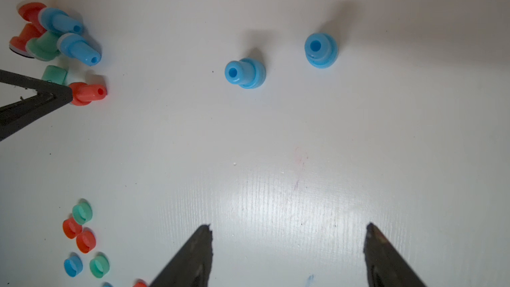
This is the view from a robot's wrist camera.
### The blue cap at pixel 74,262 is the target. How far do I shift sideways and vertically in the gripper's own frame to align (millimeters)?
Left: 301 mm; down: 227 mm.

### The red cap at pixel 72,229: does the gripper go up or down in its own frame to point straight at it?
Down.

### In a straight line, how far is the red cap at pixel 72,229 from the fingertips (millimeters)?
Roughly 381 mm.

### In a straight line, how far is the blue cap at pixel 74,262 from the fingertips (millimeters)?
Roughly 399 mm.

